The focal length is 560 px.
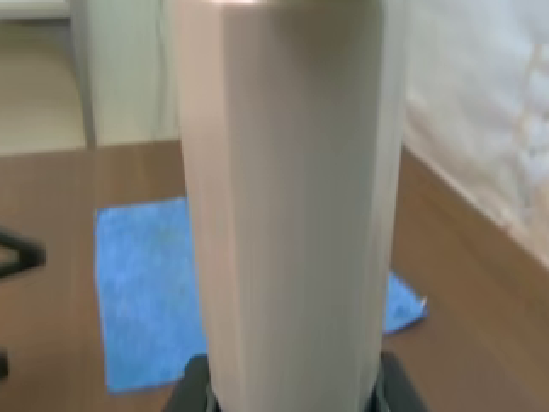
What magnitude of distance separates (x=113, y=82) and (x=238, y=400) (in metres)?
1.446

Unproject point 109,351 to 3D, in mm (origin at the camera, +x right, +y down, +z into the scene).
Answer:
(-147, 130, 506)

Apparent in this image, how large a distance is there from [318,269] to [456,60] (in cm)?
76.2

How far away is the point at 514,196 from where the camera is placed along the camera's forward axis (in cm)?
67.4

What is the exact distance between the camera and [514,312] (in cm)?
56.4

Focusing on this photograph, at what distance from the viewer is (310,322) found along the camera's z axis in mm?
67

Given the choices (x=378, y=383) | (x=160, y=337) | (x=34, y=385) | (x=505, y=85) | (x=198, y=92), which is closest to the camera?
(x=198, y=92)

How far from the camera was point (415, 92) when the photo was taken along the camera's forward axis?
0.860m

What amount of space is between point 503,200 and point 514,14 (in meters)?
0.225

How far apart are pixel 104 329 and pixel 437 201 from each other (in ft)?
1.510

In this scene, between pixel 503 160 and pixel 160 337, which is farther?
pixel 503 160

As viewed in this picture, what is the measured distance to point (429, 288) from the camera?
1.958 feet

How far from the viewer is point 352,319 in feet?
0.223

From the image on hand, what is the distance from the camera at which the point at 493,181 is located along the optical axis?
2.324 feet

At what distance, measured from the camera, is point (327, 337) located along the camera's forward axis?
0.224ft

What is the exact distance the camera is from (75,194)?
2.429 feet

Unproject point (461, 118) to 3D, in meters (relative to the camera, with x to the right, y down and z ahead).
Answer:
(0.258, -0.121, 0.756)

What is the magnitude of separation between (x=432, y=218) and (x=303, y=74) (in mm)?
694

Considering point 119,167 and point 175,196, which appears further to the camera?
point 119,167

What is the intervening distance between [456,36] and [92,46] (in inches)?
36.93

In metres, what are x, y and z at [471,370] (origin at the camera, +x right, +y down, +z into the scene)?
(0.178, 0.147, 0.499)

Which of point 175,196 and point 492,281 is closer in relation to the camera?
point 492,281

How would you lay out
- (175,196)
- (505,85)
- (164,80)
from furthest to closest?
1. (164,80)
2. (175,196)
3. (505,85)
